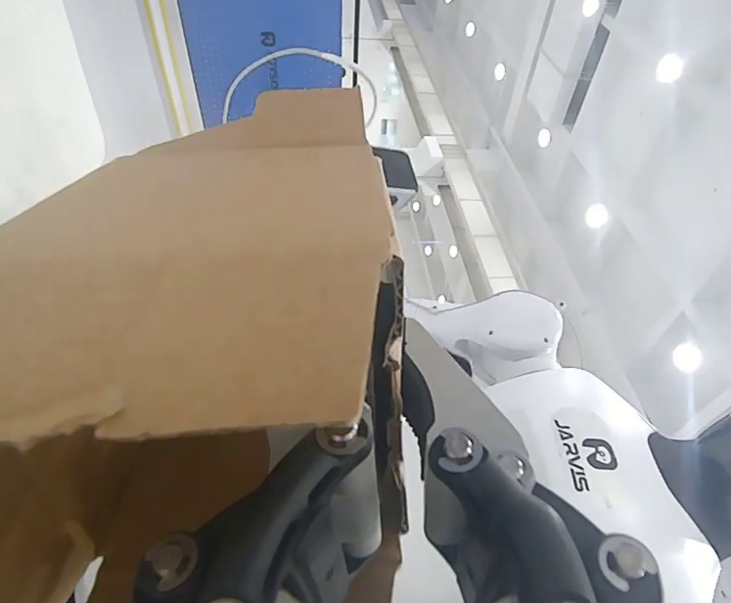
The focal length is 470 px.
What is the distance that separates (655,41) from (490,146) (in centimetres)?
260.1

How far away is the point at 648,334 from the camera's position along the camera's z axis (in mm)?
4649

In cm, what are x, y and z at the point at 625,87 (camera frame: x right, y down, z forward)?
(287.1, -237.3, 500.1)

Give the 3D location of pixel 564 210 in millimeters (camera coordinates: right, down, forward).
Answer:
(2557, -1170, 5903)

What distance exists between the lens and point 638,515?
381mm

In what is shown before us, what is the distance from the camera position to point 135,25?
2.446 meters

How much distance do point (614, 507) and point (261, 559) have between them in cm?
40.9

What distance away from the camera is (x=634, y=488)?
1.292ft

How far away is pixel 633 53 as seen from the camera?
191.13 inches

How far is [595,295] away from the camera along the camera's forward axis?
17.410ft

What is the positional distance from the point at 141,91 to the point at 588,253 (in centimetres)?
484.0

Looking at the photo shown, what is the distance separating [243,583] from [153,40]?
3.267 meters

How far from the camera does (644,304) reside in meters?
4.722

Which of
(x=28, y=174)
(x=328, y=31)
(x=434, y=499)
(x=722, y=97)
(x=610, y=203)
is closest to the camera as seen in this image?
(x=434, y=499)

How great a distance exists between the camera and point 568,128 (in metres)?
5.851

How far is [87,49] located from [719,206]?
4966mm

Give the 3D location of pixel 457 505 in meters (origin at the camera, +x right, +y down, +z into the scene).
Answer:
(0.017, 0.038, 0.083)

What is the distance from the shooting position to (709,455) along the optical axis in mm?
467

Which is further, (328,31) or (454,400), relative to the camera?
(328,31)

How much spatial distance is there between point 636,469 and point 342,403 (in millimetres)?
453

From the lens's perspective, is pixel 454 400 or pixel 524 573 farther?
pixel 454 400

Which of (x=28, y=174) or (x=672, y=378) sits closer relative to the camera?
(x=28, y=174)

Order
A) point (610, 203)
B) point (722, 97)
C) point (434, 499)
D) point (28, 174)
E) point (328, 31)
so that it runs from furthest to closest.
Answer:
1. point (610, 203)
2. point (722, 97)
3. point (328, 31)
4. point (28, 174)
5. point (434, 499)
